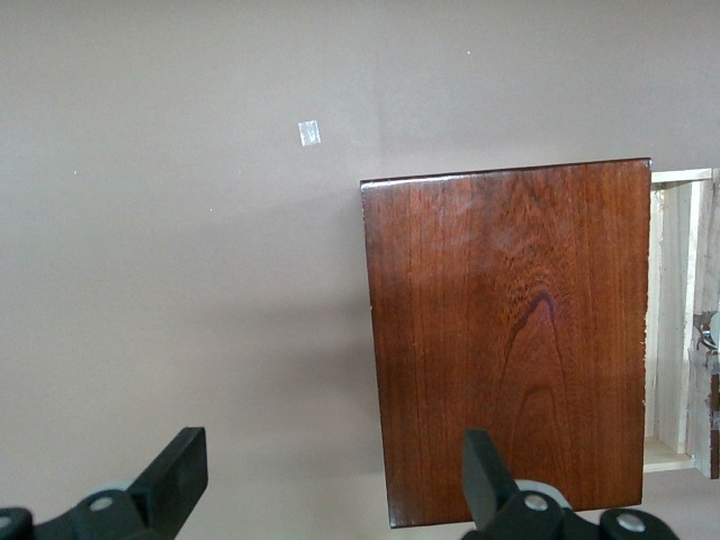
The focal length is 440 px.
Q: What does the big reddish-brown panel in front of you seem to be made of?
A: Polished or varnished wood
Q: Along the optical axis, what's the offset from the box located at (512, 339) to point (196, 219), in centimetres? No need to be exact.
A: 18 cm
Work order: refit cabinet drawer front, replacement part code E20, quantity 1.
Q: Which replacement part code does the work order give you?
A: E20
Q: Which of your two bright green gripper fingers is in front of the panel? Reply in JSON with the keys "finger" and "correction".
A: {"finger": "right", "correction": "The gripper fingers are black, not bright green."}
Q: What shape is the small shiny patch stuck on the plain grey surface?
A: Roughly square
